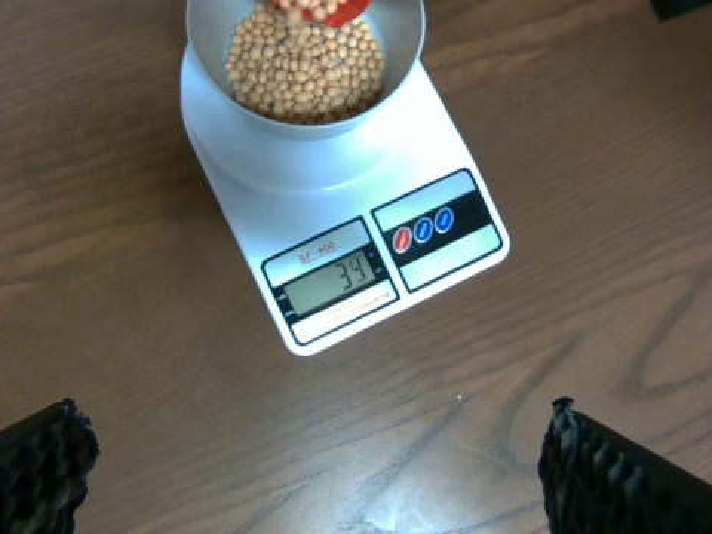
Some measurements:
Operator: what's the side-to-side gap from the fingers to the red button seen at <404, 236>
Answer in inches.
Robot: 2.0 in to the right
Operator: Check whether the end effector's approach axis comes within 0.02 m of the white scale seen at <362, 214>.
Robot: No
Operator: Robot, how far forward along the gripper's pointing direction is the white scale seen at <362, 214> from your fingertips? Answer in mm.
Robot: 204 mm
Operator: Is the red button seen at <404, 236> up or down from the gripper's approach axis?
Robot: Down
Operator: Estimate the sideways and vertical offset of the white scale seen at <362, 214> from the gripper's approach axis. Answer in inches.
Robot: 1.0 in to the right, 1.1 in down
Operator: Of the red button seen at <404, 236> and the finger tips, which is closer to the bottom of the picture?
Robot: The finger tips
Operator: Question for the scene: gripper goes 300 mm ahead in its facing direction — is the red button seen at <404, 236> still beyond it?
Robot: No
